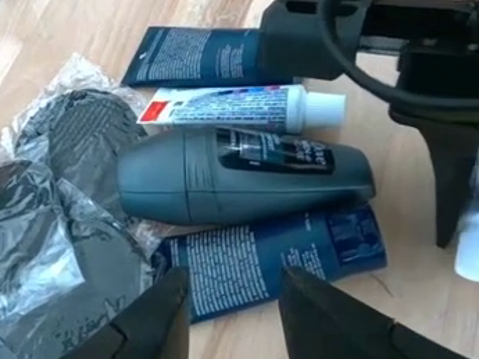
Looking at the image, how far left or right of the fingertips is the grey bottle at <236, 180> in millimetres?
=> Right: 8 millimetres
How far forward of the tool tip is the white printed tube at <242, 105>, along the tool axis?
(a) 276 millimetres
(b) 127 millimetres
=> b
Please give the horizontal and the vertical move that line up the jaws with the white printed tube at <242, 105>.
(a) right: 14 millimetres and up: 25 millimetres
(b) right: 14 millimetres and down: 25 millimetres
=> a
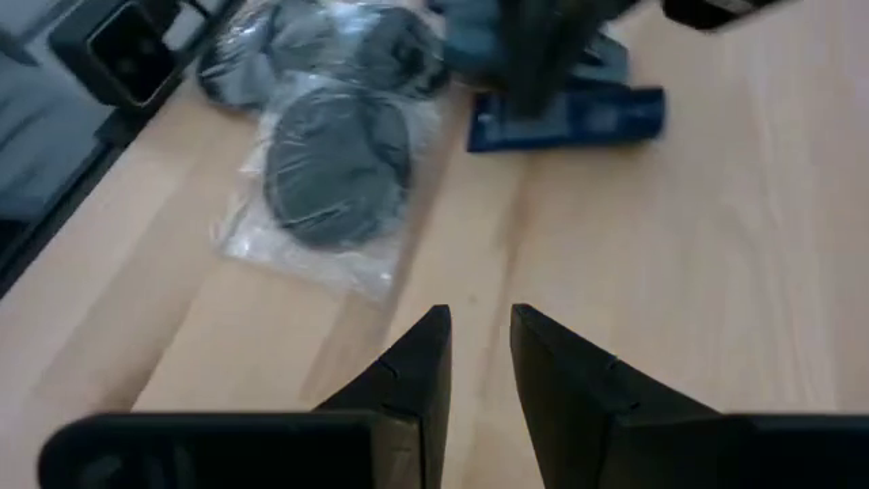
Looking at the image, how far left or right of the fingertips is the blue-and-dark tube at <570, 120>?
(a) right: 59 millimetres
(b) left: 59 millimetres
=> a
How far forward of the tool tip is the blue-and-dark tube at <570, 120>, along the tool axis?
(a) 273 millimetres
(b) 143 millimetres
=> b
